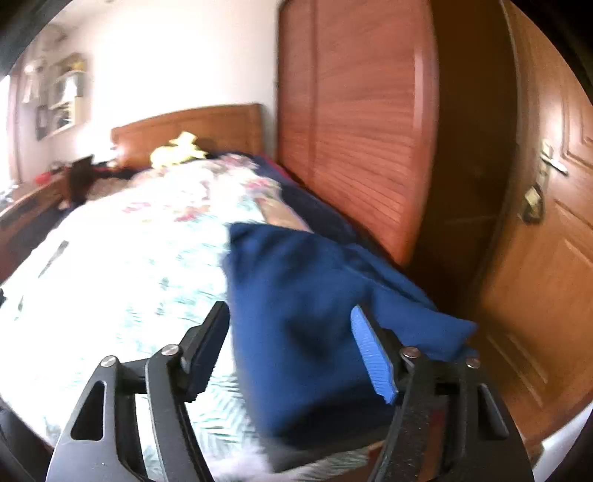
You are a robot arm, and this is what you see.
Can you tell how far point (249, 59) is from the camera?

I'd say 154.8 cm.

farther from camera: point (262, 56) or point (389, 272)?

Point (262, 56), by depth.

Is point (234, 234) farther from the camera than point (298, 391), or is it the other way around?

point (234, 234)

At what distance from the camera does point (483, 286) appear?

It's roughly 76.8 cm from the lens.

